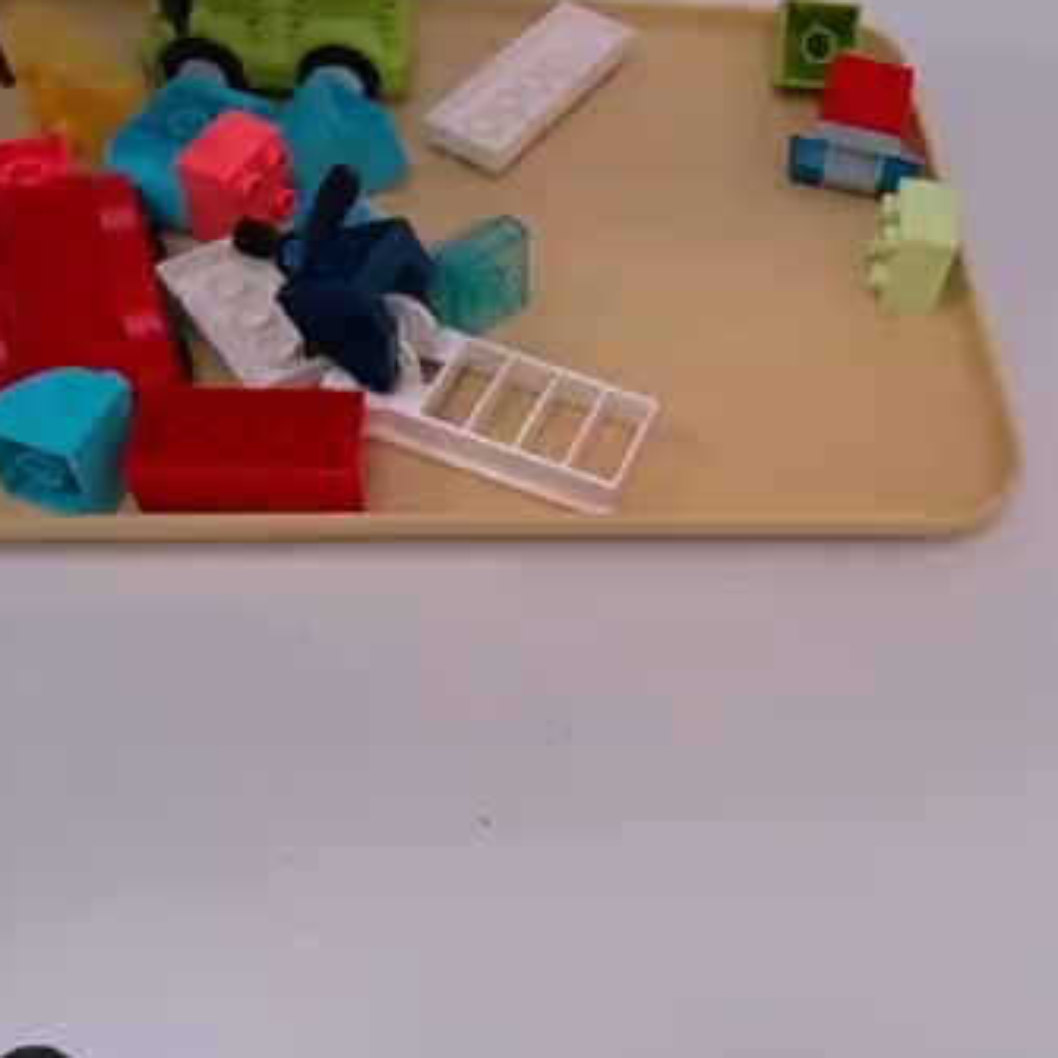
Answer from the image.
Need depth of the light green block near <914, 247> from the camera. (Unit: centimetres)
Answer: 41.6 cm.
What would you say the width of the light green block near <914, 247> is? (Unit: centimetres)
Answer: 3.0 cm.
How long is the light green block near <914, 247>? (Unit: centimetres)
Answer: 4.4 cm.
